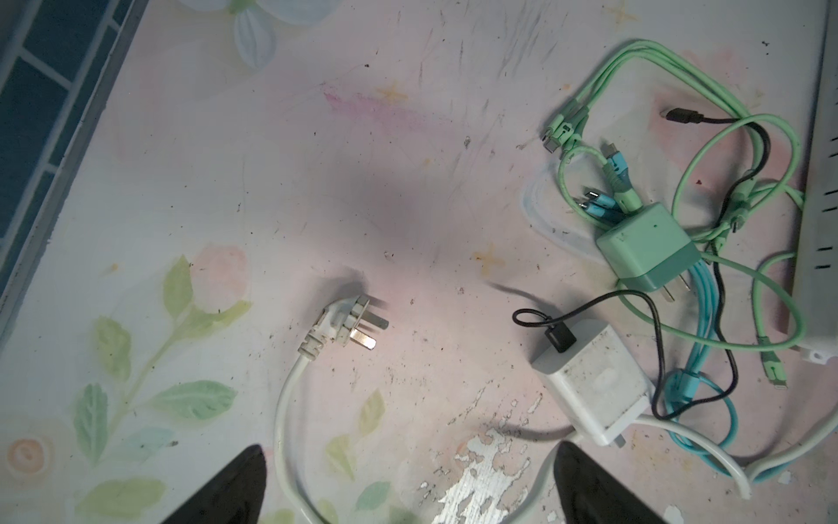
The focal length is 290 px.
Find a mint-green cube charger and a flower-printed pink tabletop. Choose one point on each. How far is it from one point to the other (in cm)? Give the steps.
Mint-green cube charger: at (644, 247), depth ≈ 20.0 cm
Flower-printed pink tabletop: at (317, 158), depth ≈ 21.5 cm
Difference across the image ≈ 23.7 cm
Depth difference = 21.5 − 20.0 = 1.5 cm
Total distance = √(difference across the image² + depth difference²) = √(23.7² + 1.5²) = 23.7 cm
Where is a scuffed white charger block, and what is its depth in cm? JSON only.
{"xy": [594, 381], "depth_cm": 19.2}
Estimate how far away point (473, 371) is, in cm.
21.6
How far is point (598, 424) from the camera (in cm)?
19.0
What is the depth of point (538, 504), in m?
0.215
